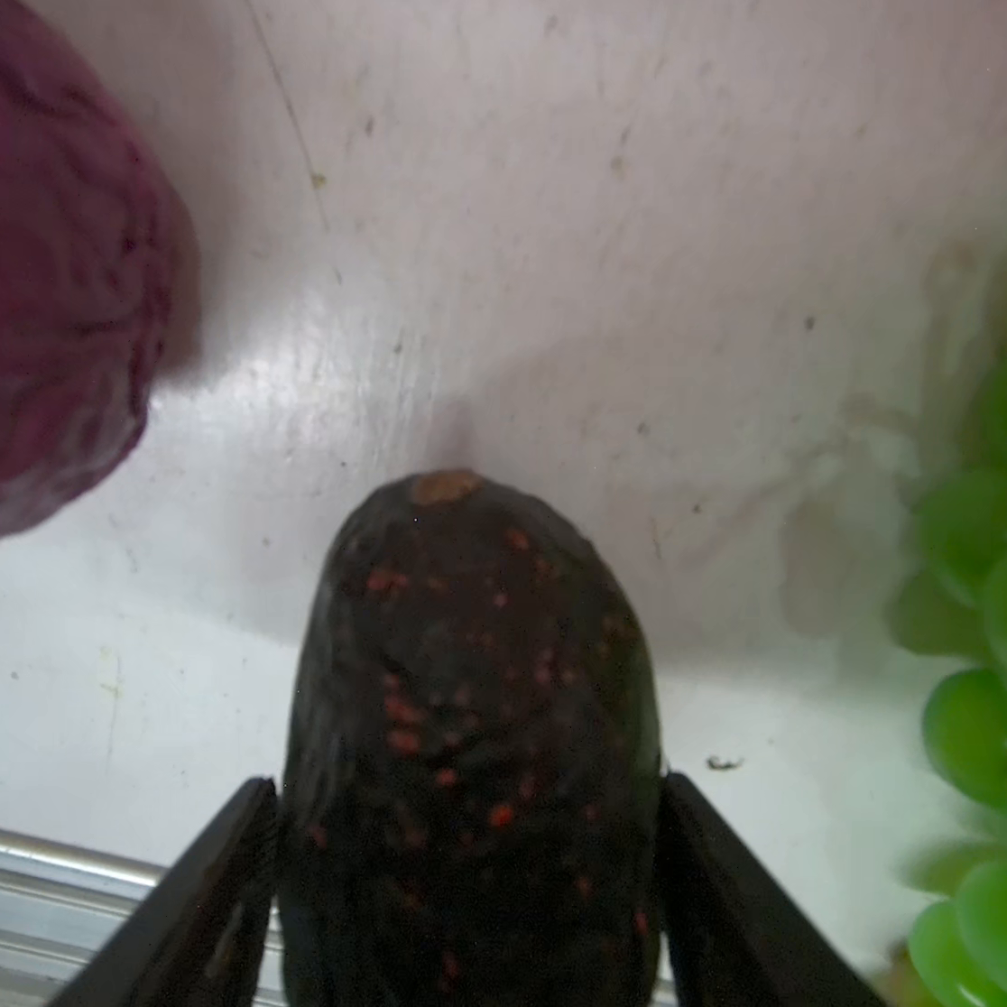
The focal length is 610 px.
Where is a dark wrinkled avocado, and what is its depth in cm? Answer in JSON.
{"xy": [473, 775], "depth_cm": 6.4}
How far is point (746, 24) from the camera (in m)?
0.070
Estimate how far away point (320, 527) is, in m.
0.105
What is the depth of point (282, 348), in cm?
9.2
